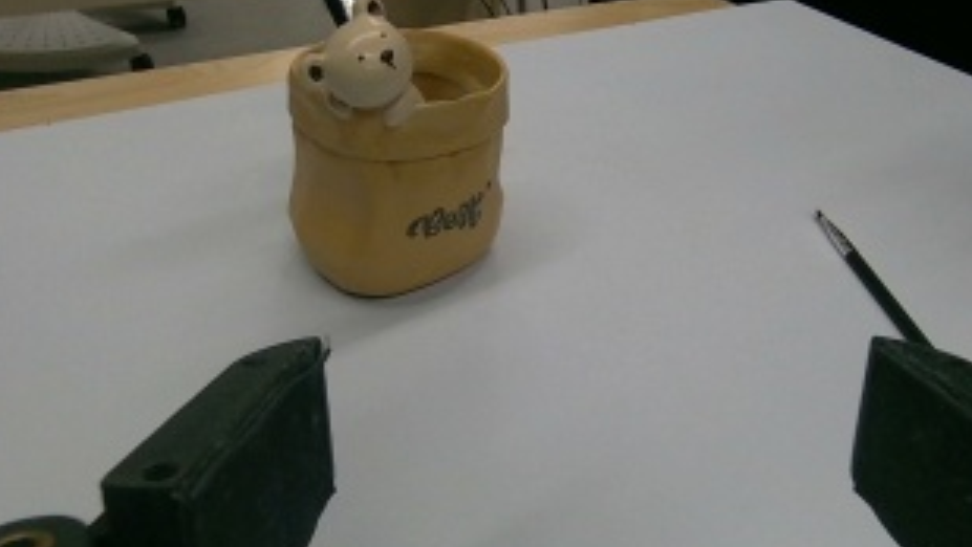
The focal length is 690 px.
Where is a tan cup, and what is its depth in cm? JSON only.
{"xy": [394, 187], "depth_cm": 23.5}
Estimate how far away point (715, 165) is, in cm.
37.8
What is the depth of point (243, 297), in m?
0.26
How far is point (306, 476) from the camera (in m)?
0.09
